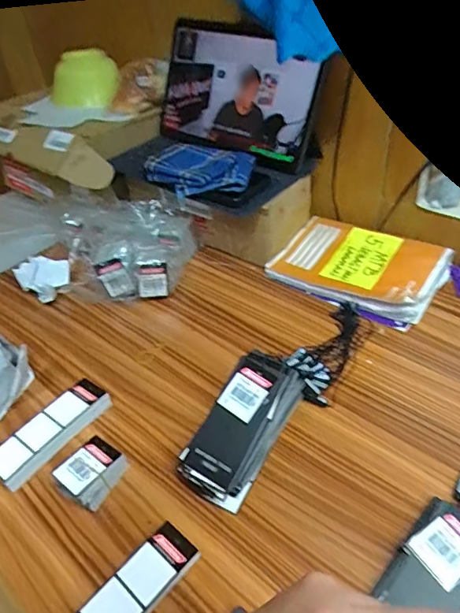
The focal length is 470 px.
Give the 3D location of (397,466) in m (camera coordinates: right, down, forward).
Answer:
(0.155, 0.148, 0.435)

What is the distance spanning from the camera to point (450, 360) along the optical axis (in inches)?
20.25

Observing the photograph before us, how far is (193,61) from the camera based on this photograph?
69.3 cm

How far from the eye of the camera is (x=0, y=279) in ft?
2.236

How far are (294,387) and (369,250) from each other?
0.968 feet

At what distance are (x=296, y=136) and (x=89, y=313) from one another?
1.193 ft

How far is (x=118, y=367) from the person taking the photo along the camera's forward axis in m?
0.556

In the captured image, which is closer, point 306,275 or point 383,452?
point 383,452

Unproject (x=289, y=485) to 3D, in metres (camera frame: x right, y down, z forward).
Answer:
(0.054, 0.163, 0.427)

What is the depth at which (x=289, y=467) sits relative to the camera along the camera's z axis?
43.7 cm

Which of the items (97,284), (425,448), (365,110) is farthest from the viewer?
(97,284)

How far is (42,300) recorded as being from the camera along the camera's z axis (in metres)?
0.638

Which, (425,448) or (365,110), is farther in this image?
(365,110)

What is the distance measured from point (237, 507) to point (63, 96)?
71.5 centimetres

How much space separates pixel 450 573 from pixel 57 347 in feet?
1.528

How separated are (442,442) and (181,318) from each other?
328 mm

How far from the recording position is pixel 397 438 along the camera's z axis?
1.491ft

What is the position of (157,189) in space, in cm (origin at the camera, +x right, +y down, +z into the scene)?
(-10.2, -16.6, 66.9)

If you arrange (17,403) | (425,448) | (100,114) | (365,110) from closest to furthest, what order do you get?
(425,448)
(17,403)
(365,110)
(100,114)

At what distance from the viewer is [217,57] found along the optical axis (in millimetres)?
666

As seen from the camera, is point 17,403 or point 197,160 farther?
point 197,160

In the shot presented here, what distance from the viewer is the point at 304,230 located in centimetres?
69.0

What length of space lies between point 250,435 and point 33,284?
0.401 metres
